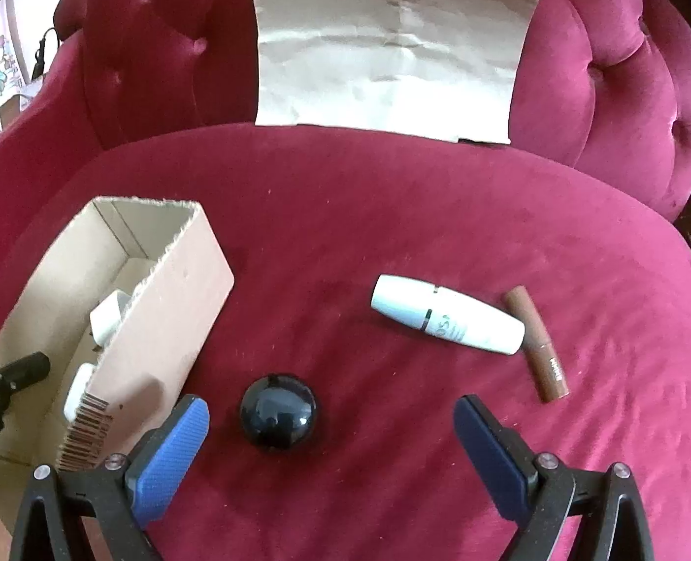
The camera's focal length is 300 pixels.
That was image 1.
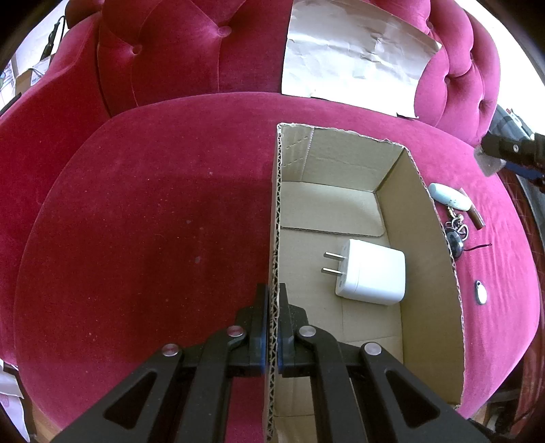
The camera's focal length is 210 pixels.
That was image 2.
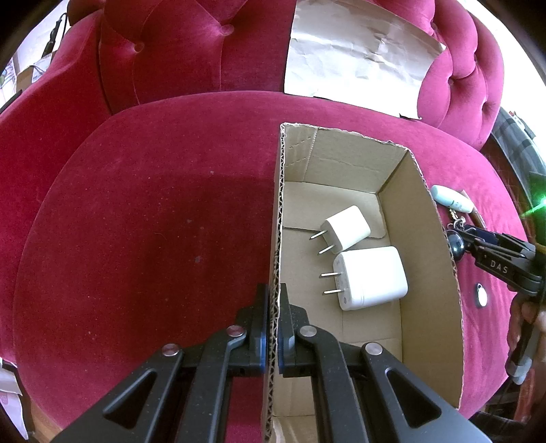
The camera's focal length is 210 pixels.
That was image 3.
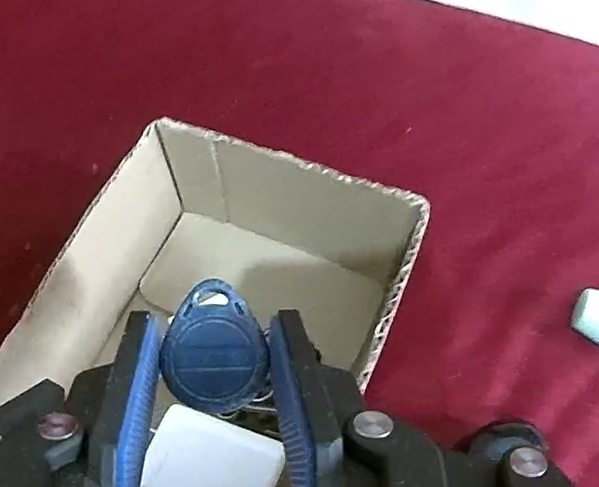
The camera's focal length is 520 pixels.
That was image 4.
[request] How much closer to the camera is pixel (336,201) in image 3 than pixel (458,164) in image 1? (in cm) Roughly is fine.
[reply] 7 centimetres
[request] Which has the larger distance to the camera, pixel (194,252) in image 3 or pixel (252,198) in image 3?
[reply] pixel (252,198) in image 3
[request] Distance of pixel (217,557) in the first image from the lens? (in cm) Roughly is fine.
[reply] 10 centimetres
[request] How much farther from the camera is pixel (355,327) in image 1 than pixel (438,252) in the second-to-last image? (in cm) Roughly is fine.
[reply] 6 centimetres
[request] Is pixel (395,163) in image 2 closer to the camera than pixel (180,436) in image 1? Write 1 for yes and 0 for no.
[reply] 0
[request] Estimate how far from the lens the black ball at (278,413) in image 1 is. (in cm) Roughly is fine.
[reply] 11 centimetres
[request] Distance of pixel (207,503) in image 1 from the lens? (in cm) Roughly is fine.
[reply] 12 centimetres
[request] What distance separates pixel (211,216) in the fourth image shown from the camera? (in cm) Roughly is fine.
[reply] 26 centimetres
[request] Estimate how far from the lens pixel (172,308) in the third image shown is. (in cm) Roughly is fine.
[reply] 14 centimetres
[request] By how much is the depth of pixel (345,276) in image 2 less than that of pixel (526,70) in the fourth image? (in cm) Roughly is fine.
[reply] 18 centimetres
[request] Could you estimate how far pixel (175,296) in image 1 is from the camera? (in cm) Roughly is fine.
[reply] 13 centimetres
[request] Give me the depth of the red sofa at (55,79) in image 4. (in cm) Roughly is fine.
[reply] 33 centimetres
